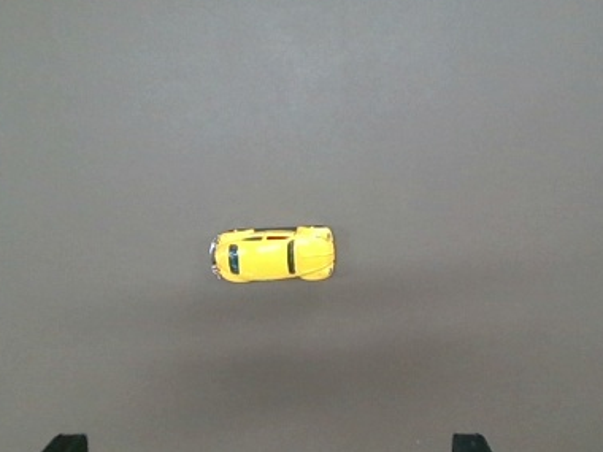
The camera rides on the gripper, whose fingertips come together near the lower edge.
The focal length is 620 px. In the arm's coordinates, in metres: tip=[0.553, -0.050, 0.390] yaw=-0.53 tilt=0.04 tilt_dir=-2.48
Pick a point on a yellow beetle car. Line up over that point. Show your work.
Yellow beetle car: at (297, 251)
Going straight down, the gripper lands at: (306, 227)
Gap right in the picture ≈ -0.008 m
Gap up in the picture ≈ -0.018 m
Picture right, in the arm's axes = (cos(yaw), sin(yaw)) = (cos(-0.53), sin(-0.53)) = (0.863, -0.506)
Picture up, in the arm's axes = (-sin(yaw), cos(yaw)) = (0.506, 0.863)
Move = gap right * picture right + gap up * picture up = -0.008 * (0.863, -0.506) + (-0.018) * (0.506, 0.863) = (-0.016, -0.011) m
New position = tip + move = (0.553, -0.050) + (-0.016, -0.011) = (0.537, -0.061) m
Length of the move = sqrt((-0.016)^2 + (-0.011)^2) = 0.019 m
Already lined up (within 0.02 m)? 0.019 < 0.02, so yes
